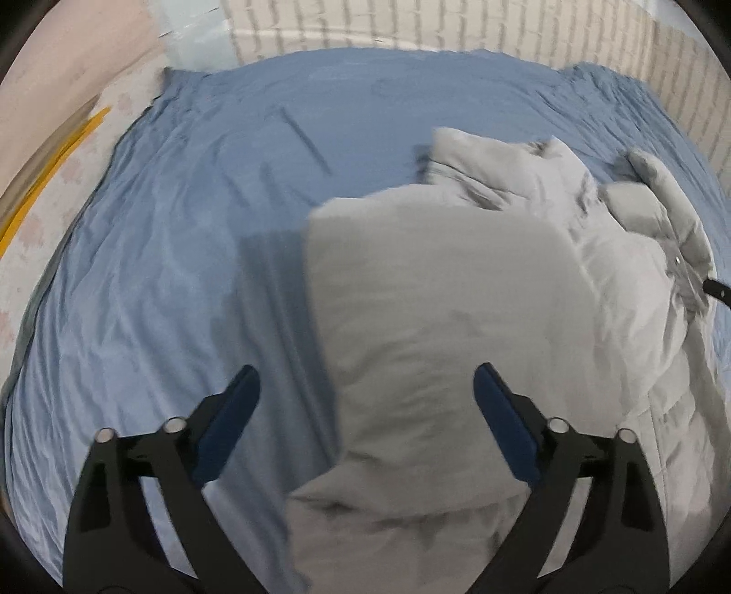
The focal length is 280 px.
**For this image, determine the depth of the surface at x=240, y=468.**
It's about 163 mm away.

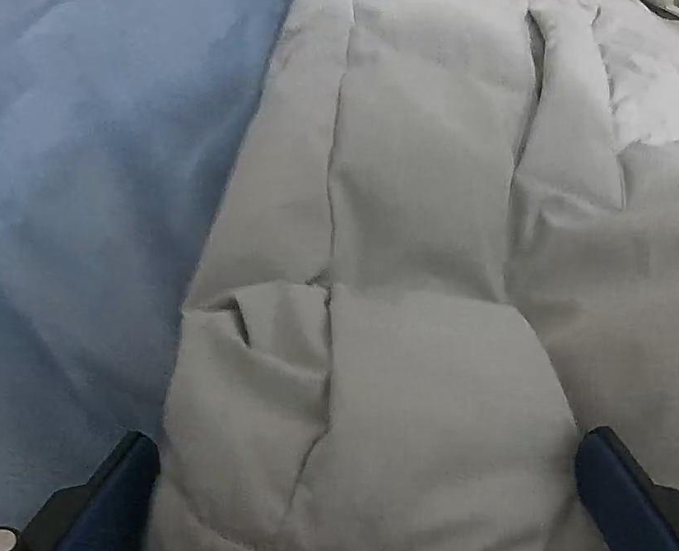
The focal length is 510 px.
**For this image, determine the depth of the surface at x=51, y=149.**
It's about 185 mm away.

